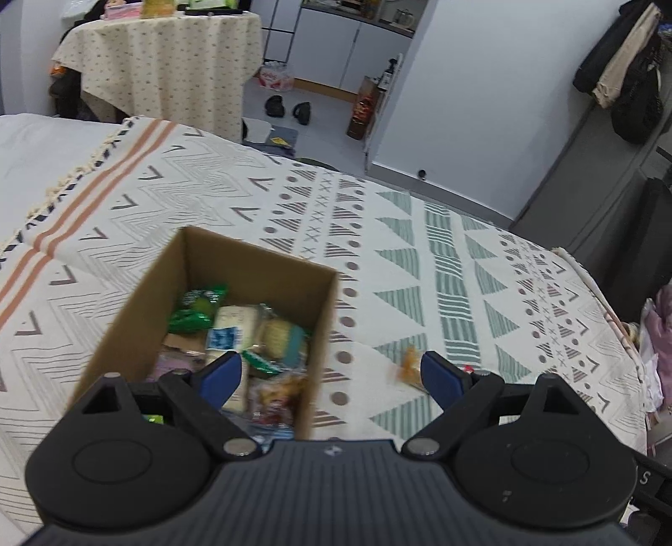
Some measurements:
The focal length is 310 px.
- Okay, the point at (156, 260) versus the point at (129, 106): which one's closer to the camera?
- the point at (156, 260)
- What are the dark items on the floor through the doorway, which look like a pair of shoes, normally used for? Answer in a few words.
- Wearing on the feet
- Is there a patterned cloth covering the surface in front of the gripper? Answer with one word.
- Yes
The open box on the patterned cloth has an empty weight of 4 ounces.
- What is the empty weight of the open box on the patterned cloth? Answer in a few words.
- 4 ounces
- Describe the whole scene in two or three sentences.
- A black gripper with blue pads reaches over a surface covered by a white cloth with geometric patterns. An open cardboard box holding several small packages sits on the left, and a small package lies on the cloth partly hidden by the gripper. Behind are a table with a spotted tablecloth, a doorway showing white cabinets, and dark clothing hanging on the right.
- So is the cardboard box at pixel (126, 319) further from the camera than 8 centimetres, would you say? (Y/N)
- Y
